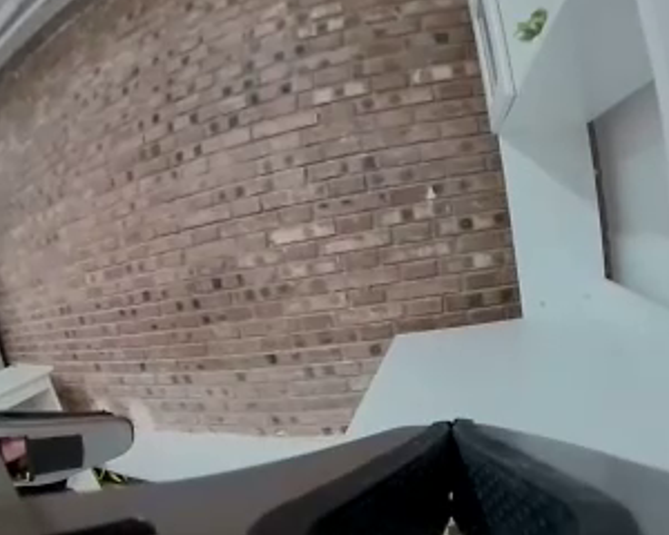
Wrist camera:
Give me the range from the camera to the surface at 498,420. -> About 0.421m.
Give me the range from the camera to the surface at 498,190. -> About 0.862m.
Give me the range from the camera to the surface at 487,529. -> About 0.078m.
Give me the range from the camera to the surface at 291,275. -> About 1.130m.
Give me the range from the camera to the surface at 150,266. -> About 1.341m.
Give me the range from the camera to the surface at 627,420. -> About 0.301m.
